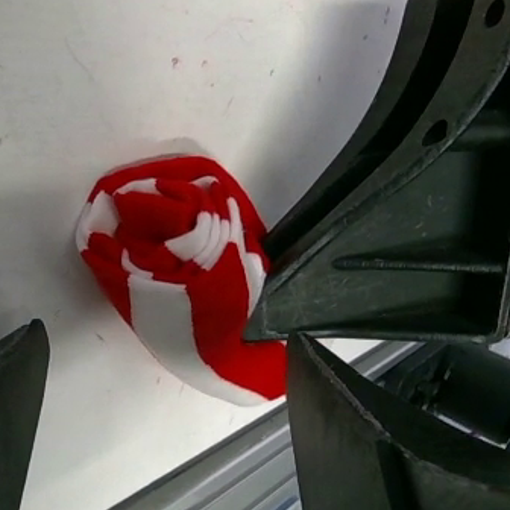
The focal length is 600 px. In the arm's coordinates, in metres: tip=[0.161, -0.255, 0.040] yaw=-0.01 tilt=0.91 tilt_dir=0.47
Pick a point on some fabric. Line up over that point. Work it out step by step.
Fabric: at (169, 229)
Going straight down, the gripper lands at: (115, 313)
Gap right in the picture ~ 0.011 m
Gap up in the picture ~ 0.024 m
Picture right, in the arm's axes = (cos(yaw), sin(yaw)) = (cos(-0.01), sin(-0.01)) = (1.000, -0.010)
Picture up, in the arm's axes = (-sin(yaw), cos(yaw)) = (0.010, 1.000)
Move = gap right * picture right + gap up * picture up = 0.011 * (1.000, -0.010) + 0.024 * (0.010, 1.000) = (0.011, 0.024) m
Target = tip + move = (0.161, -0.255) + (0.011, 0.024) = (0.172, -0.231) m
Length of the move = sqrt(0.011**2 + 0.024**2) = 0.026 m
Lined up before moving (within 0.02 m)? 0.026 >= 0.02, so no
